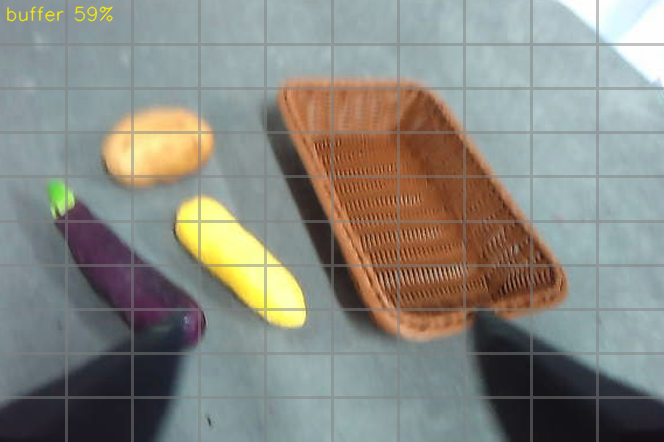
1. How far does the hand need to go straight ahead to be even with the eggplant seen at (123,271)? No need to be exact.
0.22 m in the pointing direction.
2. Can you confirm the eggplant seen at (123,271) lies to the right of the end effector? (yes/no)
no
